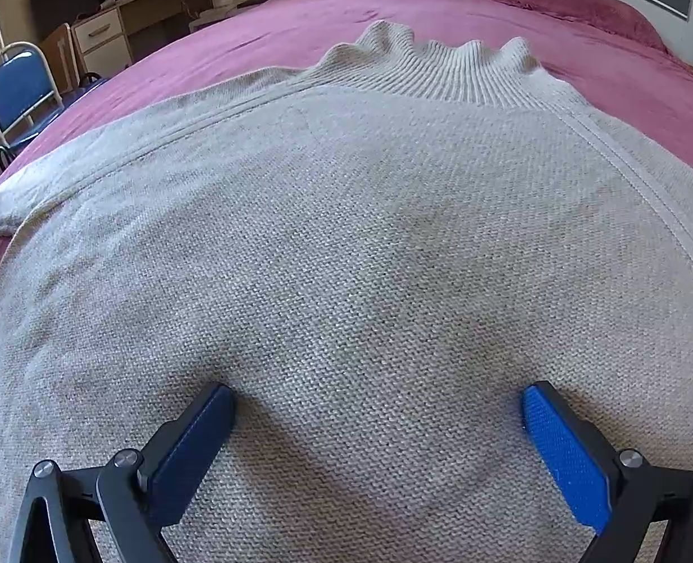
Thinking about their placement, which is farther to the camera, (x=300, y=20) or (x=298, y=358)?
(x=300, y=20)

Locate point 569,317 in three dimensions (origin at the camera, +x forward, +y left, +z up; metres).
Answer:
(0.104, -0.079, -0.013)

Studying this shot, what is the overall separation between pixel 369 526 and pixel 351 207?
0.396 ft

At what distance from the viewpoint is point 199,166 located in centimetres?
18.6

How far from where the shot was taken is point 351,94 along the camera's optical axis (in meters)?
0.223

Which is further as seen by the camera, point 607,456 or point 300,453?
point 300,453

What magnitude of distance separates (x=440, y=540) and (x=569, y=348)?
0.074 meters

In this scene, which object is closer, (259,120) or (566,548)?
(566,548)

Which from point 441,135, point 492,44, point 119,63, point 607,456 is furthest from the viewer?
point 119,63

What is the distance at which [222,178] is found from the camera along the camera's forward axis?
17.4cm

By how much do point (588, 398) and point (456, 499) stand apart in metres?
0.053

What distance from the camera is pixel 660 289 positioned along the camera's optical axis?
0.104 m

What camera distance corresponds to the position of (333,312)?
117 mm

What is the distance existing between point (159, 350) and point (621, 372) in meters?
0.167

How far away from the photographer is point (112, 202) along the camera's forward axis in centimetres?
18.1

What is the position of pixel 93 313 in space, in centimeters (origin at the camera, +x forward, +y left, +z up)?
(12.9, 11.8, -1.5)

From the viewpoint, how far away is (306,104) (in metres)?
0.220

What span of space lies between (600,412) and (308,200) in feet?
0.469

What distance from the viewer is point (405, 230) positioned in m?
0.136

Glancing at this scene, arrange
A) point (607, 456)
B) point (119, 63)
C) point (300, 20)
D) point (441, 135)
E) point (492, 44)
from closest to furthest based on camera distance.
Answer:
point (607, 456)
point (441, 135)
point (492, 44)
point (300, 20)
point (119, 63)

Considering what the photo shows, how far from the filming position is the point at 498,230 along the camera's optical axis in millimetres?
131

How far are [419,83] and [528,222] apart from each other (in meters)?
0.160

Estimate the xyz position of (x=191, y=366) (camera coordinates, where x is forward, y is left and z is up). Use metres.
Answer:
(0.110, 0.055, -0.029)
